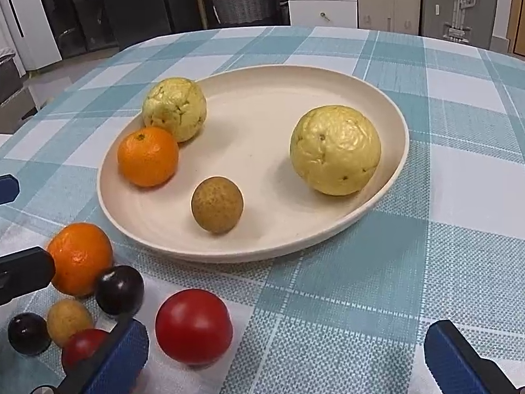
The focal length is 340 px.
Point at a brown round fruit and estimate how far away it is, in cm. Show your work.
Location: (217, 201)
Edges: (198, 185), (236, 223)
Apparent span = √((236 - 198)² + (223 - 185)²) = 54 px
Real span ≈ 2.9 cm
Distance = focal length × real span / apparent span = 340 × 2.9 / 54 = 18.3 cm
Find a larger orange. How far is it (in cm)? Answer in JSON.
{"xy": [80, 251], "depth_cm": 15.1}
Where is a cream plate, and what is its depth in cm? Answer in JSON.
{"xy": [254, 105], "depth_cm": 27.3}
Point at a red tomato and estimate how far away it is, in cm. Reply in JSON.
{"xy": [193, 322], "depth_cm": 12.4}
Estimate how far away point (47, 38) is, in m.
2.076
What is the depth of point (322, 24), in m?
1.569
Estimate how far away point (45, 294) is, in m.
0.171
